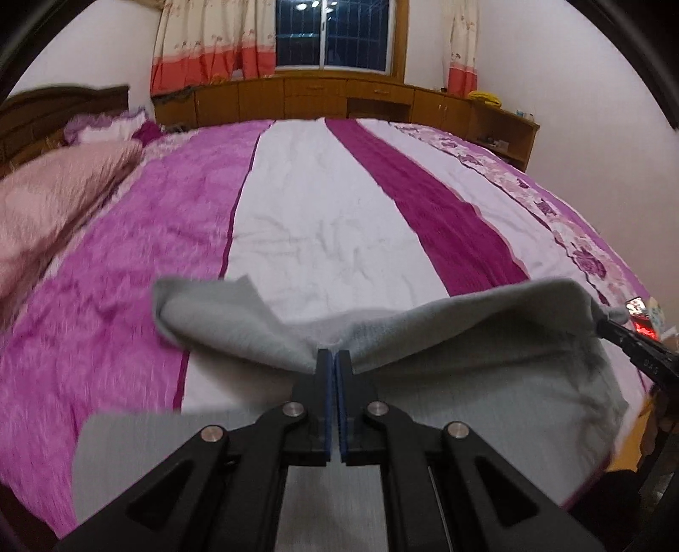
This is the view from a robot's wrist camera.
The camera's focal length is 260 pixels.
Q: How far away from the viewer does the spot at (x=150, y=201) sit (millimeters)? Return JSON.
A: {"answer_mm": 468}
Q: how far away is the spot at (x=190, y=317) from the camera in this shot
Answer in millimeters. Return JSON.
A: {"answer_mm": 201}
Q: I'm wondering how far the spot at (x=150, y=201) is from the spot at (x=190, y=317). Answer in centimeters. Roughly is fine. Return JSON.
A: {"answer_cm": 45}
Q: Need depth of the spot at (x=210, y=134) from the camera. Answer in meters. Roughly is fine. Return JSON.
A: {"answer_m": 1.01}
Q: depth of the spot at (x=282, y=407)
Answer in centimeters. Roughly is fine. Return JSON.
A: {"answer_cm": 8}
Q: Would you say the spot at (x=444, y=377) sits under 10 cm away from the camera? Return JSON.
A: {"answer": false}
